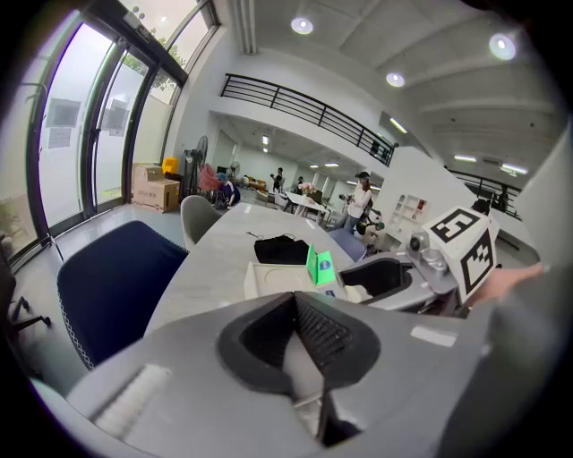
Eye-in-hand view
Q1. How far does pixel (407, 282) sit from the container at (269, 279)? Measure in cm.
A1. 23.5 cm.

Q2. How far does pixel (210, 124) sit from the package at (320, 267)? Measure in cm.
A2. 459.3 cm.

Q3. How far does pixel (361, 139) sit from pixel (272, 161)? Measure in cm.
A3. 327.0 cm.

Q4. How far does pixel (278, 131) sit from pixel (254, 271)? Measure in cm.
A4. 429.1 cm.

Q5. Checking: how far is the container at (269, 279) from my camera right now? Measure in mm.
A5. 269 mm.

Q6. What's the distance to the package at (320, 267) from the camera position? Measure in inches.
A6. 5.7 in.

